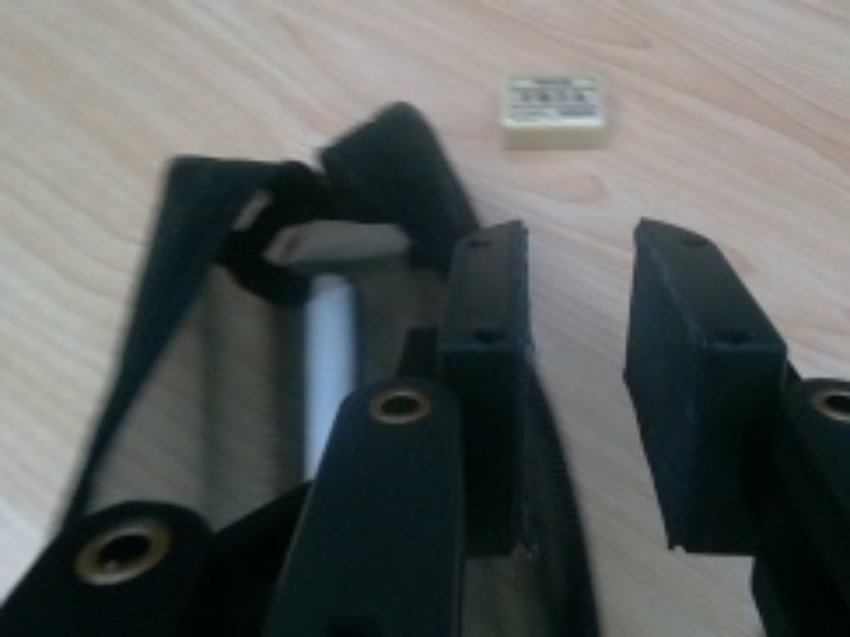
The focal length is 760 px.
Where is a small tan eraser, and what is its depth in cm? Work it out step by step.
Location: (550, 103)
Endpoints: (501, 112), (603, 112)
Size in pixels = 603 - 501 = 102 px
Real size: about 3.2 cm
Depth = focal length * real size / size in pixels = 760 * 3.2 / 102 = 23.8 cm
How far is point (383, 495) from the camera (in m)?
0.063
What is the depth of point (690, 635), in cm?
18.0
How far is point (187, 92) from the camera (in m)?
0.264
